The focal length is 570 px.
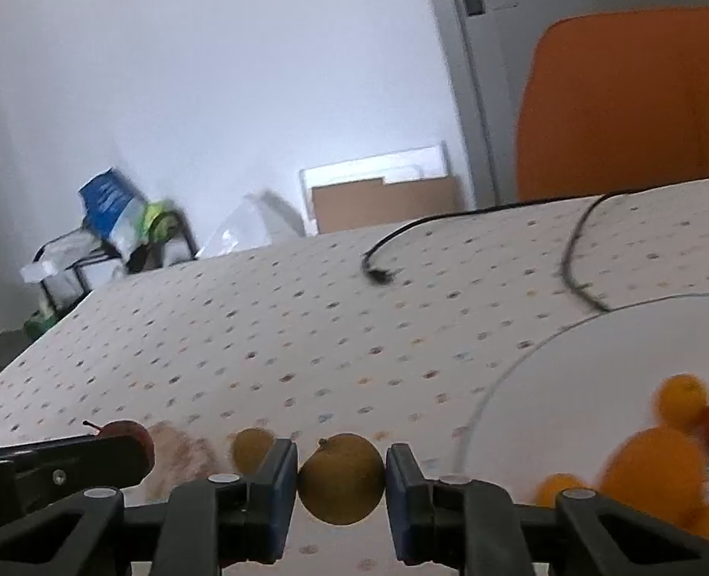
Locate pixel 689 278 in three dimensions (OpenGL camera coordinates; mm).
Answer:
(215, 9, -324)

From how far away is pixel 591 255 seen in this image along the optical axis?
383 millimetres

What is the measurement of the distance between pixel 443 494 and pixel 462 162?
1659mm

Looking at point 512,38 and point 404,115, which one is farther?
point 404,115

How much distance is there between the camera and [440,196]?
1663mm

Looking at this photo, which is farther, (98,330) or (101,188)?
(101,188)

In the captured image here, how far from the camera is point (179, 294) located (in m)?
0.524

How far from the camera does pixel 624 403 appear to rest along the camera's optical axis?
225 millimetres

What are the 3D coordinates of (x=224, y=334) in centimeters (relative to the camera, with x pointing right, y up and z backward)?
(-9.7, -3.4, -42.0)

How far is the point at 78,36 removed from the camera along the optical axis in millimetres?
1728

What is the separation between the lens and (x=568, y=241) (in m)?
0.413

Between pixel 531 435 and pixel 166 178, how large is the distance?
191.2 cm

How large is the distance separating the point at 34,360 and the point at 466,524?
50.8cm

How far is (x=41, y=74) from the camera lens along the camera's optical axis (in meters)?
1.819

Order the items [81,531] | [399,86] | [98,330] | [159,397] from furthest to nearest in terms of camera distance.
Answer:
[399,86] > [98,330] > [159,397] > [81,531]

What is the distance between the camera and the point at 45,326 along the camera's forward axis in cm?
203.9

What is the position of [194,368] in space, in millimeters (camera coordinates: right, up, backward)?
(-110, -55, -382)

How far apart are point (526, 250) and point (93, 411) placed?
0.334 m

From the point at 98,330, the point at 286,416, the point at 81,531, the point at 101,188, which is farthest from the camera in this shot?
the point at 101,188

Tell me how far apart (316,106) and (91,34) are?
86.5 centimetres

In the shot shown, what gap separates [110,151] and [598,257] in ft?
6.325

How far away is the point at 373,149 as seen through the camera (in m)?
1.720

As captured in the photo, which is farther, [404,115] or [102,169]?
[102,169]
